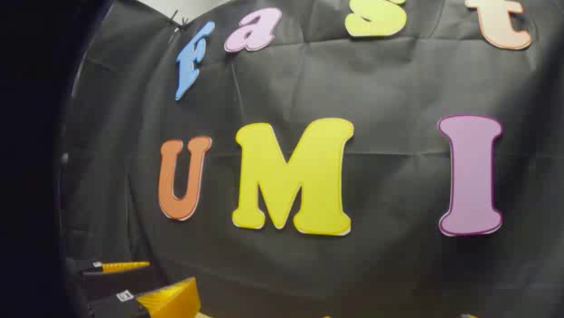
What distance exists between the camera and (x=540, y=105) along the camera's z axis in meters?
0.56

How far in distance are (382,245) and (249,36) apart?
0.90 m

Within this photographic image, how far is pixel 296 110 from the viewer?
2.759 feet

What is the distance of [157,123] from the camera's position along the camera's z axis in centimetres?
114.5

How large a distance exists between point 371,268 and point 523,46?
0.85 metres

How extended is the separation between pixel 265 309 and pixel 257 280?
10.5 cm

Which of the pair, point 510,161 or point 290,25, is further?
point 290,25

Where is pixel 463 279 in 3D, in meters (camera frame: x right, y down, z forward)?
(0.431, 0.330, 0.569)

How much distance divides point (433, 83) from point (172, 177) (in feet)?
2.98

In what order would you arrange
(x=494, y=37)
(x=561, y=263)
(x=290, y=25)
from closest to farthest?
(x=561, y=263)
(x=494, y=37)
(x=290, y=25)

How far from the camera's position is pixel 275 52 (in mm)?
924

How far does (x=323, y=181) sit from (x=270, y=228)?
0.697 feet

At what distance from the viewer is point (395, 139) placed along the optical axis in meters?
0.70

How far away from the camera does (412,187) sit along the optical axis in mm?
653

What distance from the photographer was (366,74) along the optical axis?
0.78 m

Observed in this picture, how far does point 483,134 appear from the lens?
1.971 feet

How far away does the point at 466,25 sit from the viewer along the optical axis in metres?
0.68

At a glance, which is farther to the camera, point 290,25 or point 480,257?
point 290,25

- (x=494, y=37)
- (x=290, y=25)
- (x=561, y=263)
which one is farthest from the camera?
(x=290, y=25)

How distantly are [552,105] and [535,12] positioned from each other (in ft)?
1.31

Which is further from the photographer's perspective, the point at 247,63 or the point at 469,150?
the point at 247,63

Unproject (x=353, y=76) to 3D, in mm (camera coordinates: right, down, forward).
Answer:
(181, -264, 789)

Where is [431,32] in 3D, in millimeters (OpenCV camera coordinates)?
(380, -441, 721)
